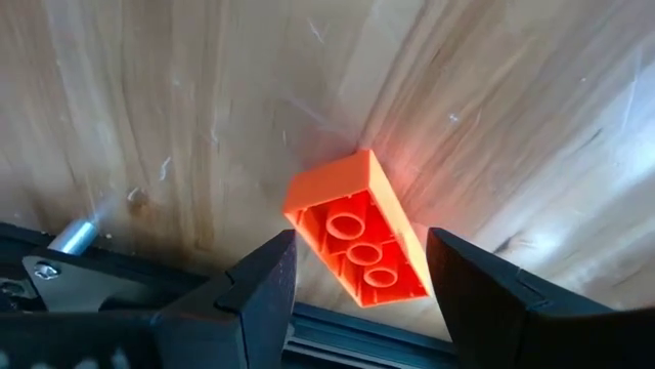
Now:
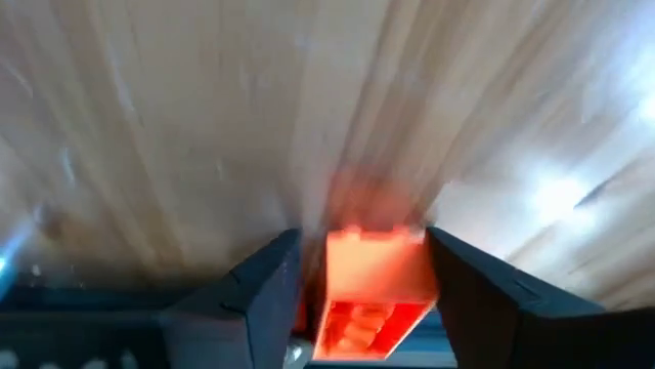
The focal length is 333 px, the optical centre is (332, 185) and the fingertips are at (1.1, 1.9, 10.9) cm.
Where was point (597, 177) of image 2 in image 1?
[504, 234]
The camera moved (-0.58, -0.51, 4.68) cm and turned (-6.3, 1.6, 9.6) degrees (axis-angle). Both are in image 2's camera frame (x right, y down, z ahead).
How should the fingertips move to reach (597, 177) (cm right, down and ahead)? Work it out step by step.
Same point in image 1: (504, 234)
Lens distortion: small
Corrected for the turn = (504, 234) rotated by (6.3, -1.6, -9.6) degrees = (494, 169)
Shift in x = 494 - 597 = -103 px
Pixels from centre = 494 - 332 = 162 px
Depth = (focal length × move right - pixels from centre × move ahead) / shift = (333 × (-0.58) - 162 × 4.68) / (-103) = (-193.14 - 758.16) / (-103) = -951.3 / (-103) = 9.2 cm
Right of the camera = (x - centre x) × depth / focal length = (597 - 332) × 9.2 / 333 = 7.3 cm
Down from the camera = (y - centre y) × depth / focal length = (177 - 185) × 9.2 / 333 = -0.2 cm
Offset = (right, down, depth) - fingertips = (7.3, -0.2, 9.2) - (1.1, 1.9, 10.9) = (6.2, -2.1, -1.7) cm
Between the fingers? no
